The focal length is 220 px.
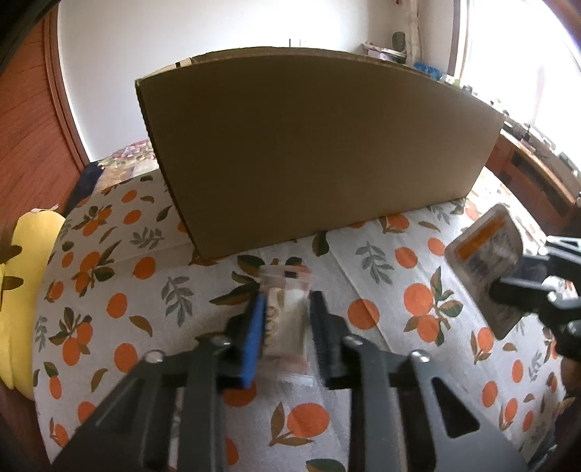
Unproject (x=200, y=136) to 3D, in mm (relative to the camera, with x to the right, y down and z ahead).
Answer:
(-38, -44, 81)

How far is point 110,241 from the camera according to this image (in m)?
0.159

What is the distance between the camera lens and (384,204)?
0.166 metres

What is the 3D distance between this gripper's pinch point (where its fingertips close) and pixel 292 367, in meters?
0.042

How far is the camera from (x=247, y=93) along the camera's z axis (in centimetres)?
7.3

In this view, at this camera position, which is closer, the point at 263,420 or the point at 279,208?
the point at 263,420

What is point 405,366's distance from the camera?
62 millimetres

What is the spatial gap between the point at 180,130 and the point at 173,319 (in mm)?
109

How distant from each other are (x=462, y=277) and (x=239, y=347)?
13.5 centimetres

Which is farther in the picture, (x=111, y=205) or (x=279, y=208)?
(x=111, y=205)

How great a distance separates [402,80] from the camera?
0.267 ft

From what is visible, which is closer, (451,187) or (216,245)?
(216,245)

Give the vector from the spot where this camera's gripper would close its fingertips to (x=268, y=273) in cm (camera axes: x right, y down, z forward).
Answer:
(-1.3, -1.5, 0.4)

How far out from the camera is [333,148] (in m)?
0.109

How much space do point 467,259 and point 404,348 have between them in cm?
6.9

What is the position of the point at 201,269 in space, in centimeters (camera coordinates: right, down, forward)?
(-6.1, 2.0, 14.6)

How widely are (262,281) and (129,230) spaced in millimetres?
141

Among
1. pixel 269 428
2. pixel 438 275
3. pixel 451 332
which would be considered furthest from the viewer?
pixel 438 275

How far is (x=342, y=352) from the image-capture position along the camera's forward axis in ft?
0.240

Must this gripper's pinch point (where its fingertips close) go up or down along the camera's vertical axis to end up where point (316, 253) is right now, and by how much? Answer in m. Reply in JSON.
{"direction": "up", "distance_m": 0.026}

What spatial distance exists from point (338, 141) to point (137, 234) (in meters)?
0.177

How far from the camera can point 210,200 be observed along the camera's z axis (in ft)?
0.363

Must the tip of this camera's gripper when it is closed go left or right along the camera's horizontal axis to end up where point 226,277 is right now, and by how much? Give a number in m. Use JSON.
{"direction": "left", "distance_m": 0.042}

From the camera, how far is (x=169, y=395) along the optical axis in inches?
2.11

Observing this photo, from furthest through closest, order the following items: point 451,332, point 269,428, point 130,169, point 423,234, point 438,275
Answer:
point 130,169 → point 423,234 → point 438,275 → point 451,332 → point 269,428

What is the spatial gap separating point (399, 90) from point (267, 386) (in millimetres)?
171

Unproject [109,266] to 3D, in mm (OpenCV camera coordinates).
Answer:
(-152, 22, 142)
